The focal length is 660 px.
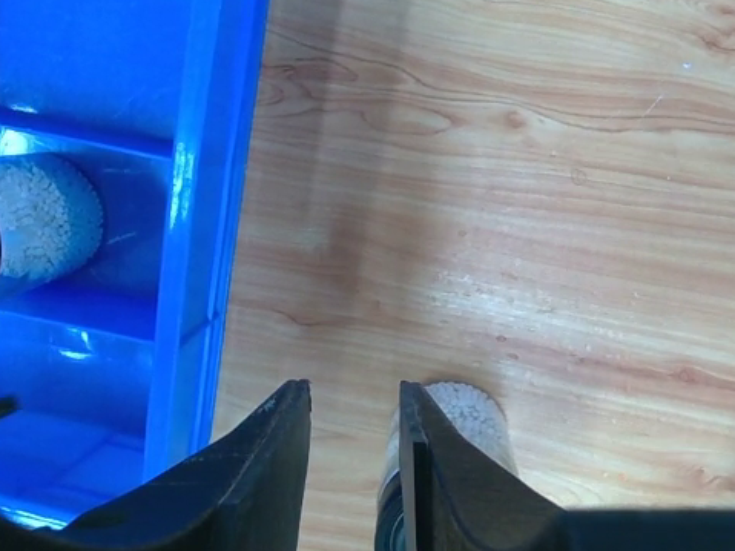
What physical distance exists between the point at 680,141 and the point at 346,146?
0.16 m

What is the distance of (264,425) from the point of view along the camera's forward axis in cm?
11.1

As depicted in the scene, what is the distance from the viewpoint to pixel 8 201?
0.915 feet

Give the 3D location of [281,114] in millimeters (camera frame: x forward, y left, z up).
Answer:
(336, 43, 80)

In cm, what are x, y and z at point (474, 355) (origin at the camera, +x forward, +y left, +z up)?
(34.9, -5.7, -4.3)

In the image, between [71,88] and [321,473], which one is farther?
[321,473]

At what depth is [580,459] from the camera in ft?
1.16

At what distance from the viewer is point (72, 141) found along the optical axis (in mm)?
344

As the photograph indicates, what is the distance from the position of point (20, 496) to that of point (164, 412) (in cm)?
8.8

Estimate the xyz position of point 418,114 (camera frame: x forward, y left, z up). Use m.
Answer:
(0.329, -0.025, 0.079)

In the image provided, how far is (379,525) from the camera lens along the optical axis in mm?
257

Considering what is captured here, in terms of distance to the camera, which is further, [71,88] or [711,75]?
[71,88]

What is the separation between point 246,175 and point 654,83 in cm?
20.5

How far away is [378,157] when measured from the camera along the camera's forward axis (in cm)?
33.5

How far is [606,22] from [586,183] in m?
0.07

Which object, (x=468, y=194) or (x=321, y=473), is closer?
(x=468, y=194)

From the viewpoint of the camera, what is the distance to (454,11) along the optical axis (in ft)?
1.04

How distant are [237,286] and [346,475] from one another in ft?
0.40

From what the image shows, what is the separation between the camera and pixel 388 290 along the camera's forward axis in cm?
34.7

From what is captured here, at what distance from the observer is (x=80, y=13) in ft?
1.09

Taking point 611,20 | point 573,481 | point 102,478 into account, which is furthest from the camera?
point 573,481

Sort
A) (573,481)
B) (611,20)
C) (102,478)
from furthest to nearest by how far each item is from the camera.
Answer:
(573,481)
(102,478)
(611,20)

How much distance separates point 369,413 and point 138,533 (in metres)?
0.30
